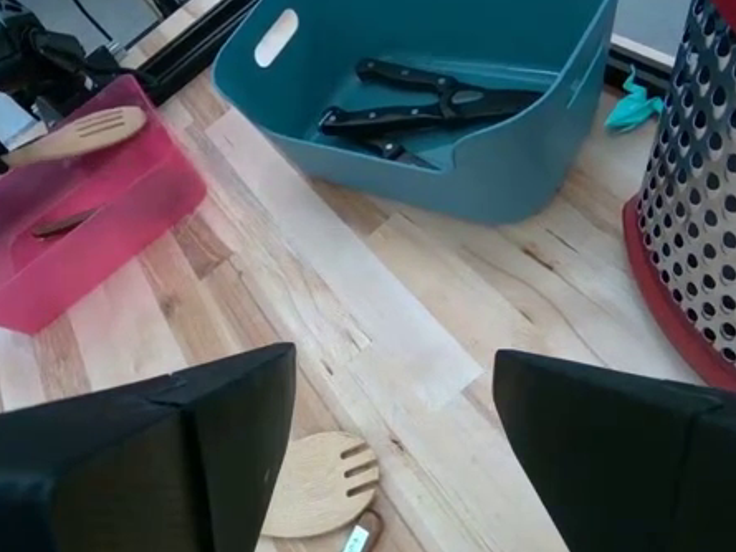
- What distance is the pale wooden spatula at [73, 141] from the camera at, in cm? Round it. (Use "missing" if it's out of view.)
- ~53 cm
